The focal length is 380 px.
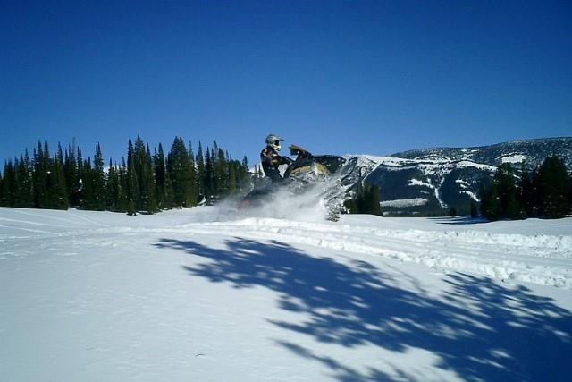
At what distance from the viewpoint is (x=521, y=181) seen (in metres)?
37.4

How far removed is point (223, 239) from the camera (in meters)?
7.67

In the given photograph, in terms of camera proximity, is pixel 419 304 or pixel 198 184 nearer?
pixel 419 304

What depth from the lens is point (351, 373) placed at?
3262 millimetres

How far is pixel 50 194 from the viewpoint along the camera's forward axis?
47.6 metres

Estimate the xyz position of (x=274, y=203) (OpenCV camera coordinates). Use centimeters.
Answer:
(-45, 50, 1511)

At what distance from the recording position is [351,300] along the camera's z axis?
496 centimetres

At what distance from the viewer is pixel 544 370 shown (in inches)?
150

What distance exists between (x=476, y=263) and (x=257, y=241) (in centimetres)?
435

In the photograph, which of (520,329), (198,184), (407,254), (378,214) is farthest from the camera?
(198,184)

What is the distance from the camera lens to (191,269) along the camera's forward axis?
5387 mm

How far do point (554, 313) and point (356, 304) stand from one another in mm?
2879

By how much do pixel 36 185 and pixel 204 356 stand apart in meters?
58.1

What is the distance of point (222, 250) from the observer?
6715 mm

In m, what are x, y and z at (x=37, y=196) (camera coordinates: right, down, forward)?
(-32.25, 0.70, 49.28)

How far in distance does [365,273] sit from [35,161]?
8120 cm

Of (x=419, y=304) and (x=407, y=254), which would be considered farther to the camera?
(x=407, y=254)

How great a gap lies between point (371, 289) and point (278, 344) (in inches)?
90.9

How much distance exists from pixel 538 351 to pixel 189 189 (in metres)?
57.0

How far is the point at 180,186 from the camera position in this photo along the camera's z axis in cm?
5856

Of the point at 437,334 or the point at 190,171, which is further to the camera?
the point at 190,171

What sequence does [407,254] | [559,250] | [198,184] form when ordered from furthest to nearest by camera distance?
[198,184], [559,250], [407,254]

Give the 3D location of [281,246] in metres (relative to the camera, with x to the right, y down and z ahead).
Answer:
(-0.10, 1.10, 7.50)
